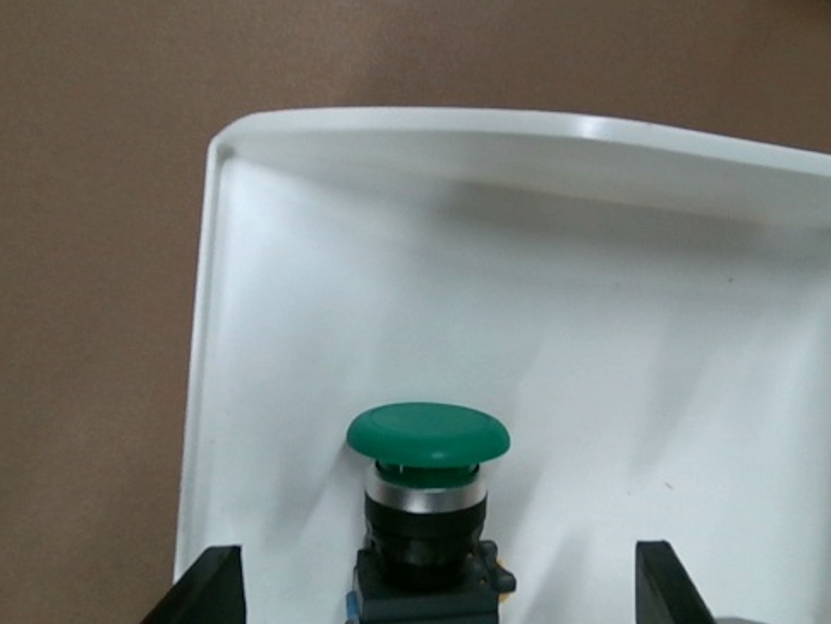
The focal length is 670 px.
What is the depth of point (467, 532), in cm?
16.4
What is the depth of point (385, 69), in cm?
24.8
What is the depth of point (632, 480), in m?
0.198
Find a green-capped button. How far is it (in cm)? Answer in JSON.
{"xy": [416, 434], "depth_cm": 16.0}
